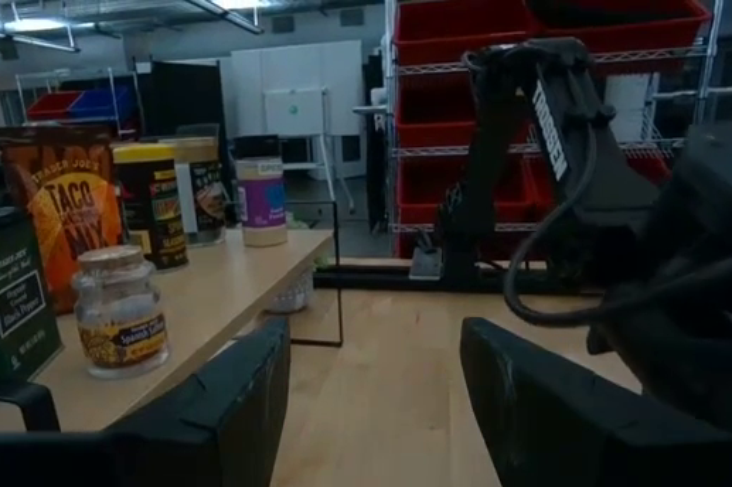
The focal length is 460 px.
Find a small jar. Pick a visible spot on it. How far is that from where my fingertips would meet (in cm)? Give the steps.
Where the fingertips would meet: pixel (378, 339), depth ≈ 11.0 cm
Small jar: pixel (116, 306), depth ≈ 21.2 cm
Ahead = object depth − fingertip depth = 21.2 − 11.0 = 10.2 cm
Right of the fingertips ≈ -11.2 cm
Down from the fingertips ≈ 0.3 cm
Total distance = √(ahead² + right² + down²) = √(10.2² + (-11.2)² + 0.3²) = 15.2 cm
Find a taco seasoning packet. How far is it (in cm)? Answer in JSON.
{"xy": [57, 157], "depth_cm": 27.6}
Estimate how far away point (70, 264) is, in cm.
29.9
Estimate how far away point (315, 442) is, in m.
0.388
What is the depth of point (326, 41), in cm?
486.4
